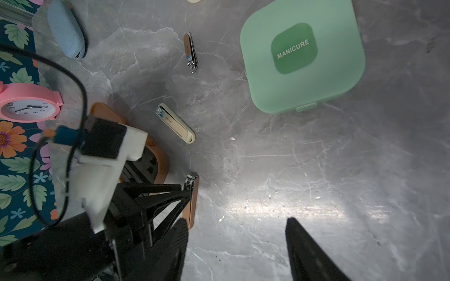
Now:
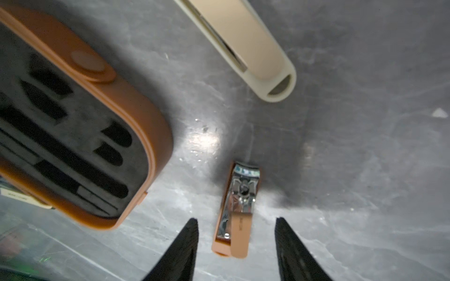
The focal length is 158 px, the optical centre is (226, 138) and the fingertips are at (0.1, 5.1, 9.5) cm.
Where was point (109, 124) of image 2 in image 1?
[152, 159]
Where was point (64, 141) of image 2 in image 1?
[139, 169]
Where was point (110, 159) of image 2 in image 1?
[150, 171]
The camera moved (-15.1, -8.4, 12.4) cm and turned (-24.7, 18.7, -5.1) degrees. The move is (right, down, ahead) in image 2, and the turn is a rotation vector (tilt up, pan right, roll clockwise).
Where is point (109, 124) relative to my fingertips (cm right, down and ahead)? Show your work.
Match in image 1: (152, 159)
Lens distortion: small, but non-square pixels can throw off triangulation
Estimated depth ~ 8.2 cm
Right of the camera = (x - centre x) * depth / focal length = (109 - 226) * 8.2 / 158 = -6.1 cm
Down from the camera = (y - centre y) * depth / focal length = (124 - 138) * 8.2 / 158 = -0.7 cm
Offset = (right, down, depth) - fingertips = (-6.1, -0.7, 8.2) - (0.1, 5.1, 9.5) = (-6.2, -5.8, -1.3) cm
Between the fingers? no
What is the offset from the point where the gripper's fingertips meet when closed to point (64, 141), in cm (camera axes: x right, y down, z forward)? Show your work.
Match in image 1: (139, 169)
Lens distortion: small, but non-square pixels can throw off triangulation
Estimated depth ~ 9.0 cm
Right of the camera = (x - centre x) * depth / focal length = (64 - 226) * 9.0 / 158 = -9.2 cm
Down from the camera = (y - centre y) * depth / focal length = (141 - 138) * 9.0 / 158 = 0.2 cm
Offset = (right, down, depth) - fingertips = (-9.2, 0.2, 9.0) - (0.1, 5.1, 9.5) = (-9.3, -4.9, -0.5) cm
Between the fingers? no
